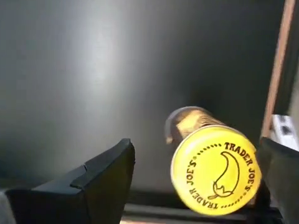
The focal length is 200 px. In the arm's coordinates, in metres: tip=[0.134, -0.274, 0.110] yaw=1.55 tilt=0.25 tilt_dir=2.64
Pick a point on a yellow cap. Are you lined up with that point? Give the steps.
Yellow cap: pixel (225, 177)
Spot straight below the gripper: (196, 149)
Offset right in the image ≈ 0.014 m
Offset up in the image ≈ -0.014 m
Image right, in the arm's axes = (cos(yaw), sin(yaw)) = (cos(1.55), sin(1.55)) = (0.021, 1.000)
Image up, in the arm's axes = (-sin(yaw), cos(yaw)) = (-1.000, 0.021)
Move = offset right · image right + offset up · image up = 0.014 · (0.021, 1.000) + (-0.014) · (-1.000, 0.021) = (0.014, 0.014) m
Target = tip + move = (0.134, -0.274) + (0.014, 0.014) = (0.148, -0.260) m
Length of the move = √(0.014² + 0.014²) = 0.01980 m
Lined up (within 0.02 m)? 0.01980 < 0.02, so yes
